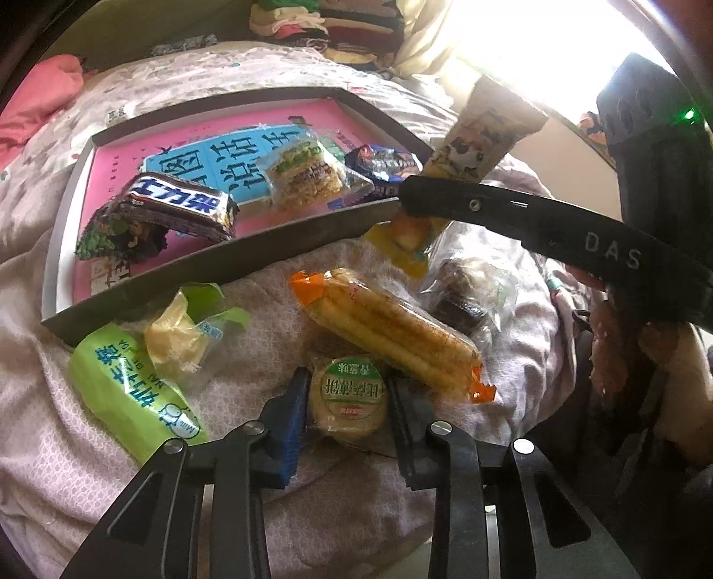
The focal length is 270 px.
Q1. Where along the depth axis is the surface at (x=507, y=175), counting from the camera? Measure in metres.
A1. Maybe 0.313 m.

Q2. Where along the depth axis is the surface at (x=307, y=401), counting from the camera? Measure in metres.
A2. Maybe 0.105 m.

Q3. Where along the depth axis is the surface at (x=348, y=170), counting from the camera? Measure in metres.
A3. Maybe 0.157 m.

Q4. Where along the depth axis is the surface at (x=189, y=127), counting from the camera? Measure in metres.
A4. Maybe 0.204 m.

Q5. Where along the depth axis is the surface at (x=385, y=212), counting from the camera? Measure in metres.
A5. Maybe 0.162 m.

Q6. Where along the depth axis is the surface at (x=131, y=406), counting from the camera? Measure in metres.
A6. Maybe 0.080 m.

